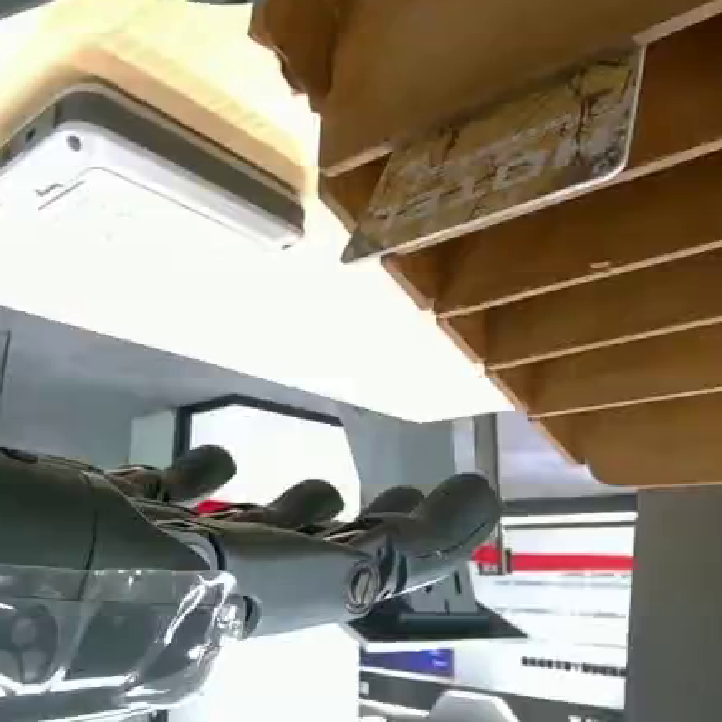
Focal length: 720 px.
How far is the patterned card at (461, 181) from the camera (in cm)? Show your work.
Real size ≈ 5.4 cm
Opposite edges: (355, 229), (638, 103)
Size in pixels = sqrt((638 - 355)^2 + (229 - 103)^2) = 310 px
Distance from the camera = focal length * real size / size in pixels = 720 * 5.4 / 310 = 12.5 cm
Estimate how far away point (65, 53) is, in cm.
24.7
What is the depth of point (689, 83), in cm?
13.3
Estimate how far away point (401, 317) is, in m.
0.486
